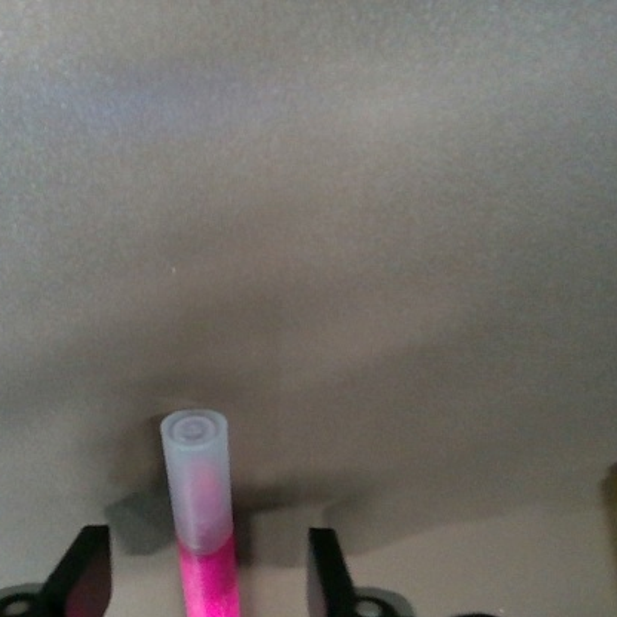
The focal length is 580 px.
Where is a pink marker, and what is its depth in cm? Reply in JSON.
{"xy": [195, 433], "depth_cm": 13.7}
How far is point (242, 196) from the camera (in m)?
0.109
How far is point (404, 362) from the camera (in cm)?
12.8
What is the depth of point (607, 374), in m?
0.129
